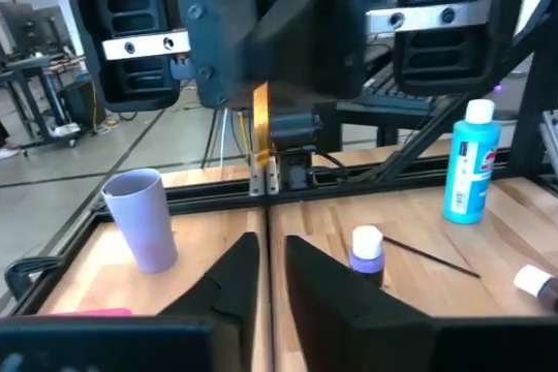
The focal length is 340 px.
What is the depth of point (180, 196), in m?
0.632
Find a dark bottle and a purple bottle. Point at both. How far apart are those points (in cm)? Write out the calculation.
Dark bottle: pixel (544, 285), depth ≈ 32.5 cm
Purple bottle: pixel (367, 254), depth ≈ 31.7 cm
Difference in the image plane ≈ 18.1 cm
Depth difference = 32.5 − 31.7 = 0.8 cm
Distance = √(difference in the image plane² + depth difference²) = √(18.1² + 0.8²) = 18.1 cm
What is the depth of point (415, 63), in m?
0.157
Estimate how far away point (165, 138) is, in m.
3.612
